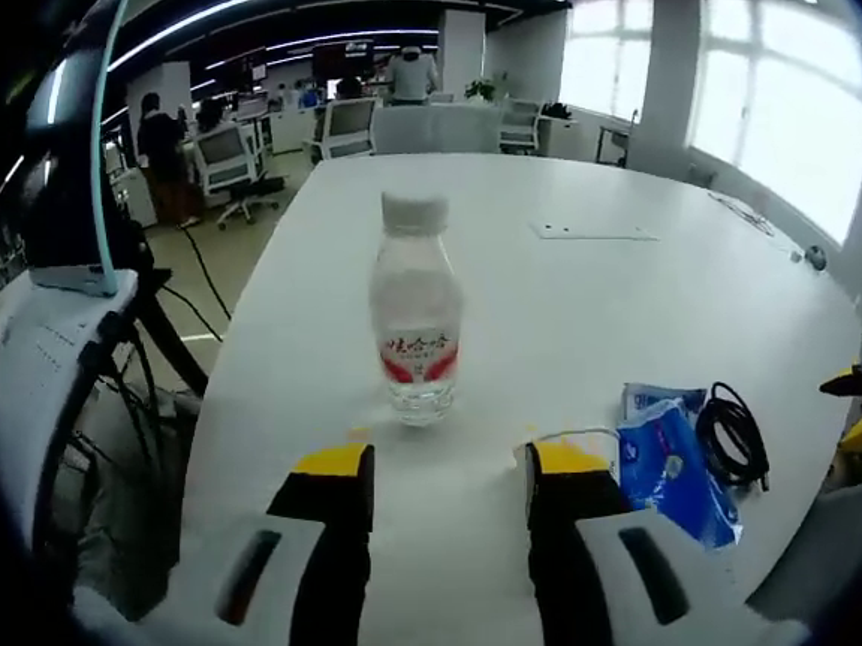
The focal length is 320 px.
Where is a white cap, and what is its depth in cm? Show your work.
Position in the image: (413, 213)
Opposite edges: (383, 212), (446, 212)
Size in the image = 446 - 383 = 63 px
True size ~ 2.8 cm
Depth = focal length * true size / size in the image = 320 * 2.8 / 63 = 14.2 cm
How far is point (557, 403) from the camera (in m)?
0.254
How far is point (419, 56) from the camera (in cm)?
200.5
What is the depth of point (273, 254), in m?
0.419
